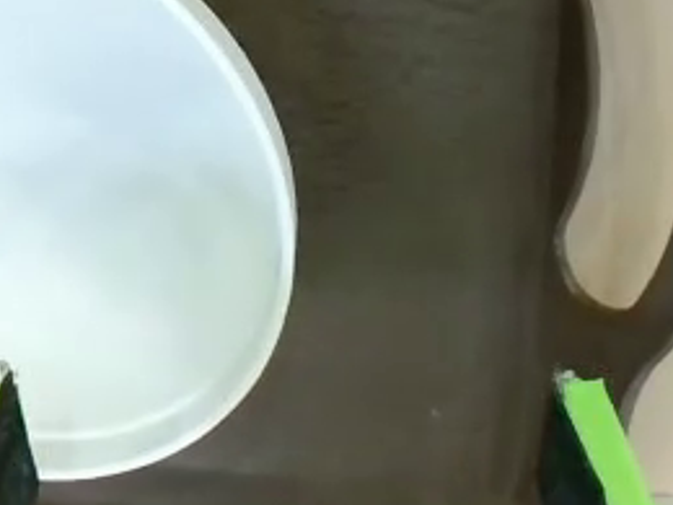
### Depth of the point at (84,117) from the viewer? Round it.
around 19 cm

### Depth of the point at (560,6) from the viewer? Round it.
around 18 cm

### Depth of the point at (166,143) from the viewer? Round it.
around 19 cm

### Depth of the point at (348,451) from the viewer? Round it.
around 24 cm

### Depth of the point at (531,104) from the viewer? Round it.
around 19 cm

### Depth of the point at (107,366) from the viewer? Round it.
around 20 cm

